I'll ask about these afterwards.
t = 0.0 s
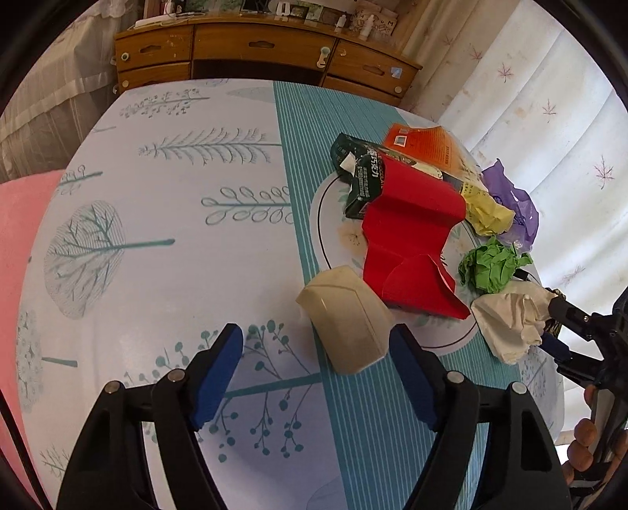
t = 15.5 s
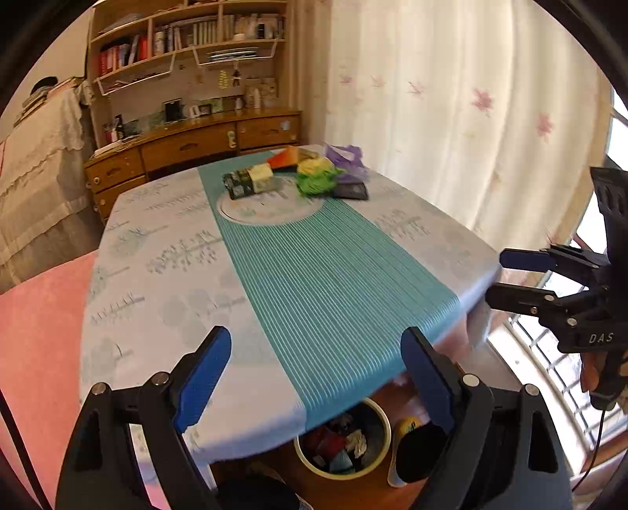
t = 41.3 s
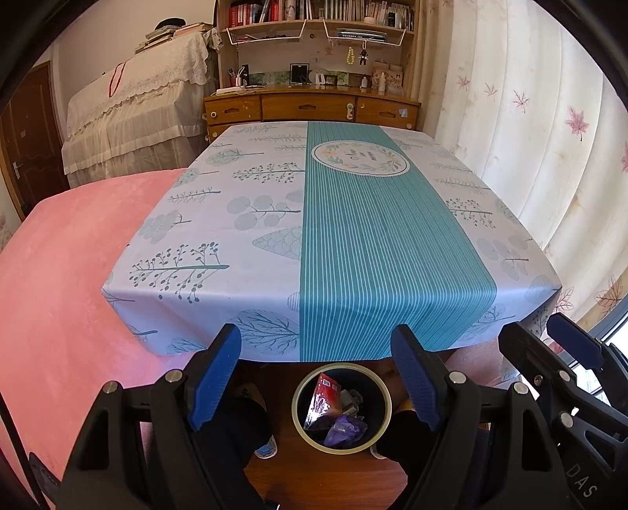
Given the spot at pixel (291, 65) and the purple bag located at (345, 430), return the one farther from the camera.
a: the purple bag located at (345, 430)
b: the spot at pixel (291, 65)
b
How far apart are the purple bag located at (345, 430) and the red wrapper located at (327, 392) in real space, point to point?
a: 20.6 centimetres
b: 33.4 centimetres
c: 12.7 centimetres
c
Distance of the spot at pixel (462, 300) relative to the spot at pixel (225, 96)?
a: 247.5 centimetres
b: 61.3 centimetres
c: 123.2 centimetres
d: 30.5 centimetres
c
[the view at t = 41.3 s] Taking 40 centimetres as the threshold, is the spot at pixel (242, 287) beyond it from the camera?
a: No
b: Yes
a
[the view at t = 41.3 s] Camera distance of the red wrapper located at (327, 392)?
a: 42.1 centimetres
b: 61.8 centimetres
b
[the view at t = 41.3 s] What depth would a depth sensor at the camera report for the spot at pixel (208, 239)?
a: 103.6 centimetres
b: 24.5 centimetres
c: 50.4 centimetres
b
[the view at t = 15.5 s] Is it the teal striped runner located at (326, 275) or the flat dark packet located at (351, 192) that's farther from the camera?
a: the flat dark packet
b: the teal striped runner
a
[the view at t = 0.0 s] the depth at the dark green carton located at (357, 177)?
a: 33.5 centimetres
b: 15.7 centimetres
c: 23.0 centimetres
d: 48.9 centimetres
b
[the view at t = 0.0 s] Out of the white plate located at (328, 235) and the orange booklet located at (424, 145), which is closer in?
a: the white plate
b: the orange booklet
a
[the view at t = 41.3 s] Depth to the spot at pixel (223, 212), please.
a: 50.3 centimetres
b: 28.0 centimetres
b
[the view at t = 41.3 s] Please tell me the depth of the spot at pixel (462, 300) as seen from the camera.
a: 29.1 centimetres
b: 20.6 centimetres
b
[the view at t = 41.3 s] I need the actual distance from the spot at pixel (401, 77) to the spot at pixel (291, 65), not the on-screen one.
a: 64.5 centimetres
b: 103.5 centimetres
a
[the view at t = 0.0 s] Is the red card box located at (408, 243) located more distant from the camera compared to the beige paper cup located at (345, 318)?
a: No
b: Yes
b
